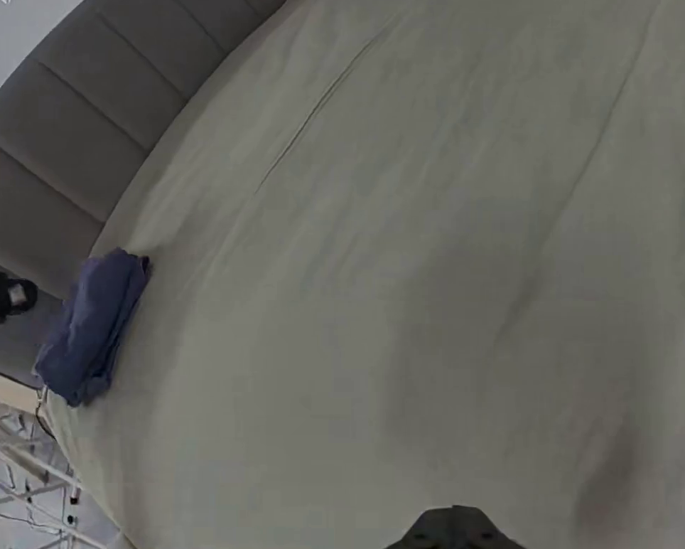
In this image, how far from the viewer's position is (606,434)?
115 millimetres

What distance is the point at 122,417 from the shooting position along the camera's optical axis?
1.079 feet

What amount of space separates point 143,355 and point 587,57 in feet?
1.39

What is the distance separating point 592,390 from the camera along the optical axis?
126 millimetres

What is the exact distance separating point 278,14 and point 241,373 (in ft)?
3.03

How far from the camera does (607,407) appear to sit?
0.392 feet

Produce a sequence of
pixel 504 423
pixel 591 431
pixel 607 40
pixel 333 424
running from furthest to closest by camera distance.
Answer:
1. pixel 607 40
2. pixel 333 424
3. pixel 504 423
4. pixel 591 431

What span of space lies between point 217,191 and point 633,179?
0.37 m

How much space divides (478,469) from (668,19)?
0.34m

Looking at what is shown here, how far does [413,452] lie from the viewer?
0.520 feet

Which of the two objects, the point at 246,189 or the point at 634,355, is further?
the point at 246,189

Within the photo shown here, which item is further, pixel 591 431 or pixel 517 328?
pixel 517 328

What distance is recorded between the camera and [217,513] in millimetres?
212

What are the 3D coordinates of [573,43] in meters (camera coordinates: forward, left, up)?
(0.235, -0.152, 0.179)

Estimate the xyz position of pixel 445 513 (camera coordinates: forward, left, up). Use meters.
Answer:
(0.088, -0.024, -0.061)

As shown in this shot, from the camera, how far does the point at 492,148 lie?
219 millimetres

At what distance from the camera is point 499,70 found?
0.26 m

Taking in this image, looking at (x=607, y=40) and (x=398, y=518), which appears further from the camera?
(x=607, y=40)

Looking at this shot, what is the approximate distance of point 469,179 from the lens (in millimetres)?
216

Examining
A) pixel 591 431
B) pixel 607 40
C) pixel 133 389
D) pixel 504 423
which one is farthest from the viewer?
pixel 133 389

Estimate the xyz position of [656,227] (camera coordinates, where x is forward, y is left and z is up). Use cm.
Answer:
(14.0, -13.4, 2.7)

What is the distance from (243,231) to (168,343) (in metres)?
0.11

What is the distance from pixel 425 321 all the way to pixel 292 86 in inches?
14.83
